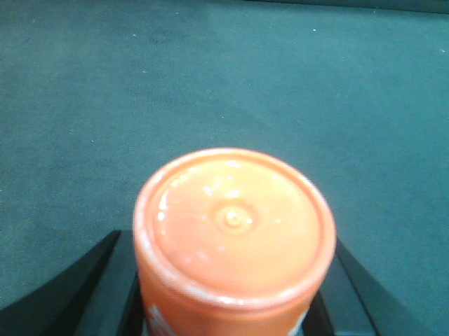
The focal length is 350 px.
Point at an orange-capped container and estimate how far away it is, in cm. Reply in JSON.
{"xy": [234, 230], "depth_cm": 8.3}
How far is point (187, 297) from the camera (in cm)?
7.2
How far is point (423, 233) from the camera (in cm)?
47.9
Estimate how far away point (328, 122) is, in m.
0.604
